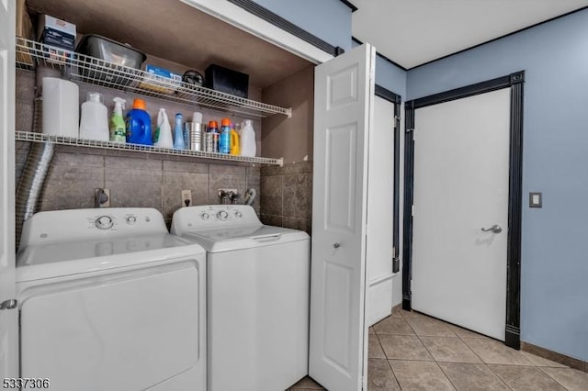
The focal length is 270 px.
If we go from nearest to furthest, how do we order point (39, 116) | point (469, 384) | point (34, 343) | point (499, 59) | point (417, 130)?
point (34, 343) < point (39, 116) < point (469, 384) < point (499, 59) < point (417, 130)

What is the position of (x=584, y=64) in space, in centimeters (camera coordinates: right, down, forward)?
(207, -93, 190)

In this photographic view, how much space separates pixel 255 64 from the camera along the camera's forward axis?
6.07ft

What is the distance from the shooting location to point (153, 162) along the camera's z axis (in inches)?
69.0

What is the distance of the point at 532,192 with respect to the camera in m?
2.11

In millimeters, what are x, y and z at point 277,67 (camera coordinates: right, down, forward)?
(-120, -906, 1889)

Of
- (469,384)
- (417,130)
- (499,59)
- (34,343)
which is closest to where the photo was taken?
(34,343)

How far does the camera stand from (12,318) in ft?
2.61

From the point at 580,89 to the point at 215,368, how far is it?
9.82 feet

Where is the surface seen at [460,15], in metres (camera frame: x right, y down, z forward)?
(1.25, -1.35, 2.00)

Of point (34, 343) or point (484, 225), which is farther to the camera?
point (484, 225)

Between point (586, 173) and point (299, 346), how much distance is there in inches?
91.7

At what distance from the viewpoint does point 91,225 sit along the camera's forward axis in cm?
138

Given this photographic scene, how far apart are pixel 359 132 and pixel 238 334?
126 cm

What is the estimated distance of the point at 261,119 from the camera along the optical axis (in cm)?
227

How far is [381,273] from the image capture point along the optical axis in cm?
269

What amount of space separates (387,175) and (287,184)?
1240 mm

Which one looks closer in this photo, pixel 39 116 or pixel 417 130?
pixel 39 116

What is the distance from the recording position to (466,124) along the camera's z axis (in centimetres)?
248

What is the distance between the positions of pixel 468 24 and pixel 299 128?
1601 mm

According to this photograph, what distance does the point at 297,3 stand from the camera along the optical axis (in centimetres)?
156

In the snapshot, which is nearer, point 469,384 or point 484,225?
point 469,384

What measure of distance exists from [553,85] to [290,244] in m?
2.32
